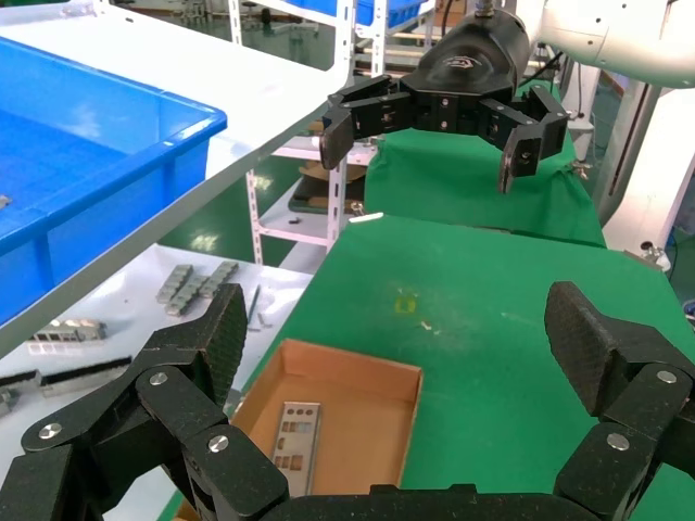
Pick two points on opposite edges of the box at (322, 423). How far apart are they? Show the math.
Physical size ~ 14.2 cm
Edges: (312, 470), (339, 350)
Apparent size = sqrt((339 - 312)**2 + (470 - 350)**2) = 123 px
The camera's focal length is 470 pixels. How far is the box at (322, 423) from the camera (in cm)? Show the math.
Depth = focal length * physical size / apparent size = 470 * 14.2 / 123 = 54.3 cm
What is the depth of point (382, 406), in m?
0.576
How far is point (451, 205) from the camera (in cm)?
144.2
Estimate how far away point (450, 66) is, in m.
0.326
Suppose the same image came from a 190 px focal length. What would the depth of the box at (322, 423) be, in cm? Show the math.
Depth = focal length * physical size / apparent size = 190 * 14.2 / 123 = 21.9 cm
